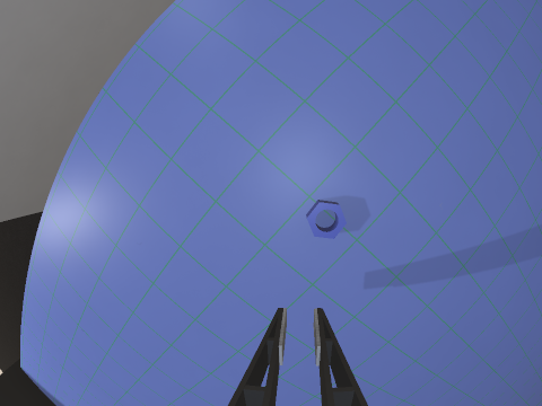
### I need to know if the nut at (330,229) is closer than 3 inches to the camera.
nope

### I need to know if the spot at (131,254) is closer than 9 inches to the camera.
yep

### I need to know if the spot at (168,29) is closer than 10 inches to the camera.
yep

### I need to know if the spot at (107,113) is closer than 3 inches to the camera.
nope

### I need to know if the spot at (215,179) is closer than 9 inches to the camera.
yep

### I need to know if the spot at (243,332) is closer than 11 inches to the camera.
yep

